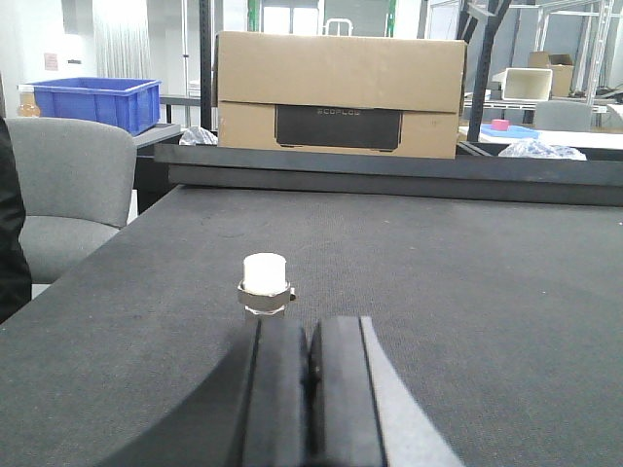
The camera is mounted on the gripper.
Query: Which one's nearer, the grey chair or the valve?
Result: The valve.
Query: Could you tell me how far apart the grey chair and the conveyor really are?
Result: Roughly 0.958 m.
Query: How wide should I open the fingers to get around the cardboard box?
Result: Roughly 0.218 m.
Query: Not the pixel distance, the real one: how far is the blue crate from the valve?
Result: Roughly 1.256 m.
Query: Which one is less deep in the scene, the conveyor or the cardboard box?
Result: The conveyor.
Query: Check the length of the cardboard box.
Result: Roughly 0.459 m.
